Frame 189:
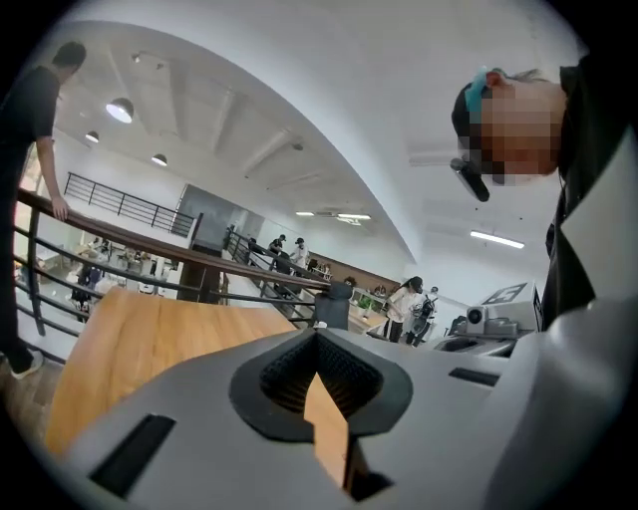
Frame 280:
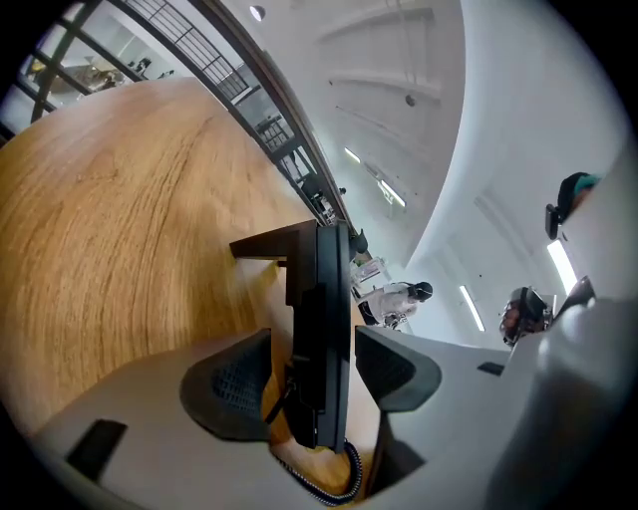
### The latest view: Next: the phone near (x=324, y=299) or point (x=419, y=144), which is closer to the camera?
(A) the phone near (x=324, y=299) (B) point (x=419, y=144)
(A) the phone near (x=324, y=299)

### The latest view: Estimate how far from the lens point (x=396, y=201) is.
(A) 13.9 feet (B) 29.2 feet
(A) 13.9 feet

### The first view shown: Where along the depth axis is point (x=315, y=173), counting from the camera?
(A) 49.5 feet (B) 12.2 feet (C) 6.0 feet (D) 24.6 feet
(B) 12.2 feet

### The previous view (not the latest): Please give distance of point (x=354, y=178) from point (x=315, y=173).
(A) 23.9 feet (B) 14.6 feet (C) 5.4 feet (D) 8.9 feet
(D) 8.9 feet

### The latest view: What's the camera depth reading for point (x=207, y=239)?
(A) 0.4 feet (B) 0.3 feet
(A) 0.4 feet

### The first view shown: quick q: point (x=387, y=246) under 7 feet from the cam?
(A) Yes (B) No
(B) No

